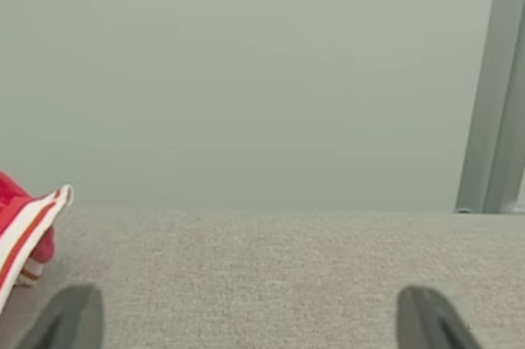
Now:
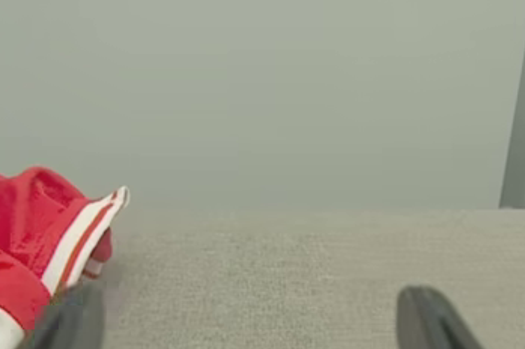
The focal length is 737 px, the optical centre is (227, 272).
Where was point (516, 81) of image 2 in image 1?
[473, 85]
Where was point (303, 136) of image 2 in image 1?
[260, 133]
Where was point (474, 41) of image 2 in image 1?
[432, 43]
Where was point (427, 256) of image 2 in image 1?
[376, 261]
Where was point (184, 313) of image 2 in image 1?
[126, 317]
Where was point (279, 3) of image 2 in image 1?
out of view
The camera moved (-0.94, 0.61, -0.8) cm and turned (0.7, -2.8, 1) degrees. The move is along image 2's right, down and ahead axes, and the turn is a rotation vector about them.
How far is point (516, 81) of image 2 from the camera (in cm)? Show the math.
Same point in image 1: (473, 85)
Lens distortion: small
Without the rotation = (473, 85) rotated by (-0.7, 2.8, -1) degrees = (510, 87)
Disparity in x = 510 - 516 = -6 px, too small to triangulate
Depth by eye ≈ 62.2 cm
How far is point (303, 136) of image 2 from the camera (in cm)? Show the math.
Same point in image 1: (260, 133)
Lens distortion: small
Without the rotation = (260, 133) rotated by (-0.7, 2.8, -1) degrees = (294, 141)
Disparity in x = 294 - 303 = -9 px, too small to triangulate
Depth by eye ≈ 65.3 cm
